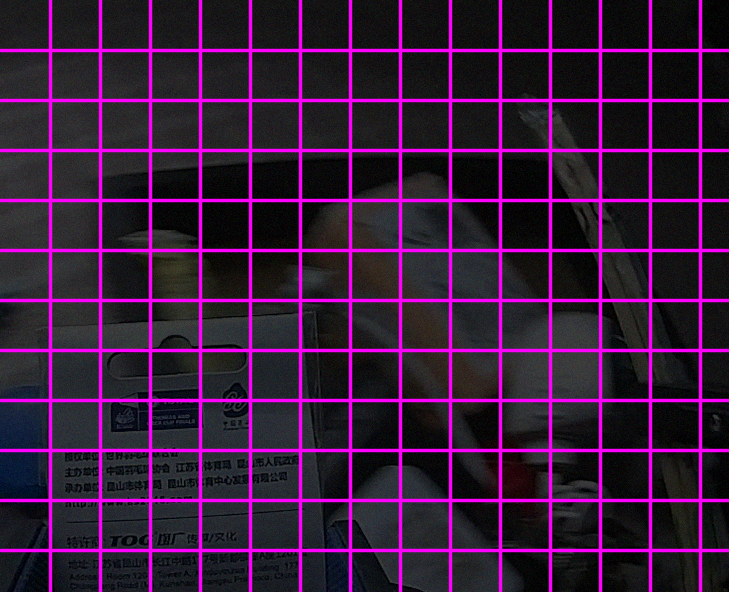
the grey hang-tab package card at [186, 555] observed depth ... 10 centimetres
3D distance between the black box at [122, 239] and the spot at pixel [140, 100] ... 15 centimetres
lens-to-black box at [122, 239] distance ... 21 centimetres
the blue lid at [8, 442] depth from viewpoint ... 18 centimetres
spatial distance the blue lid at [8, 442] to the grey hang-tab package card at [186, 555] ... 12 centimetres
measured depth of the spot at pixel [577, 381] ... 23 centimetres
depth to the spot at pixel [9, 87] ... 29 centimetres
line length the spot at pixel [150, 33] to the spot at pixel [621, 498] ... 39 centimetres
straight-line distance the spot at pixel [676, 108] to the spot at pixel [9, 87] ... 78 centimetres
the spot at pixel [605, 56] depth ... 70 centimetres
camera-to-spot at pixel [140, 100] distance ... 33 centimetres
